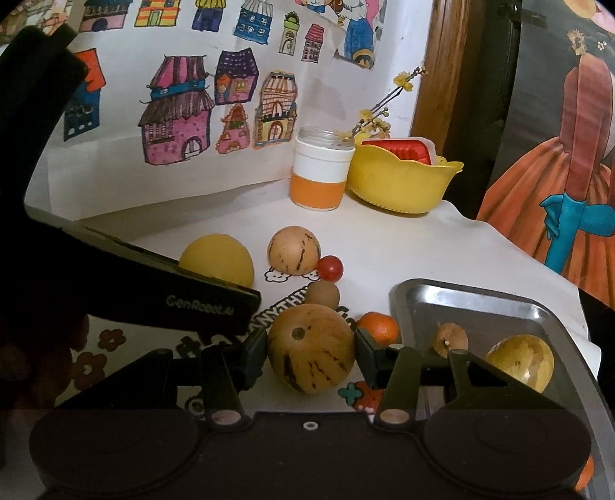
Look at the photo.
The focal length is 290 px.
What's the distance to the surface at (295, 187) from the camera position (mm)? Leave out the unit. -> 394
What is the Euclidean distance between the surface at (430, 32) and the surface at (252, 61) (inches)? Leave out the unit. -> 16.5
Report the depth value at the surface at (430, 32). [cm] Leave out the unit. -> 39.6
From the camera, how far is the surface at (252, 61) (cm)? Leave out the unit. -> 25.4
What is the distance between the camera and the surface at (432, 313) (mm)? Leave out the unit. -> 241
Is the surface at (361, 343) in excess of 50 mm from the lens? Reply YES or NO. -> YES.
